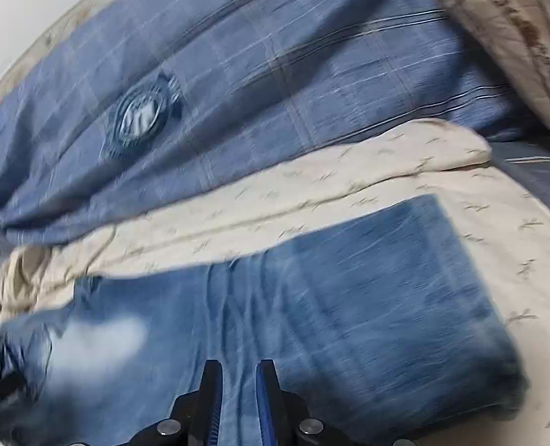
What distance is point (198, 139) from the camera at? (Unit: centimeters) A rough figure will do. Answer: 43 centimeters
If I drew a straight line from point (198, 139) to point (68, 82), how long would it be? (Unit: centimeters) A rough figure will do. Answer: 32 centimeters
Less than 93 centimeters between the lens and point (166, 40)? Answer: yes
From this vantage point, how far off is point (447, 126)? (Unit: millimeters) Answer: 316 millimeters
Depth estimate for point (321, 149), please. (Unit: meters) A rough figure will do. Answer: 0.40 meters
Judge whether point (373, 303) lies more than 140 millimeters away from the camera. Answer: yes
